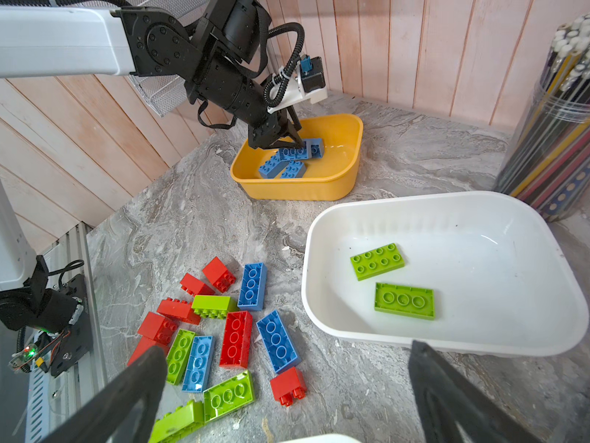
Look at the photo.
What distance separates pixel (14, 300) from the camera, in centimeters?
35 centimeters.
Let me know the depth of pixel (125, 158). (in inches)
27 inches.
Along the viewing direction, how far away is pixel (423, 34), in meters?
0.45 meters.
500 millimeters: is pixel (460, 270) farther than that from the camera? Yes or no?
No.
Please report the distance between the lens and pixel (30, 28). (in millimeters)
217 millimeters.
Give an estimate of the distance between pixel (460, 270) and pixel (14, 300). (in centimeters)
62 centimeters.
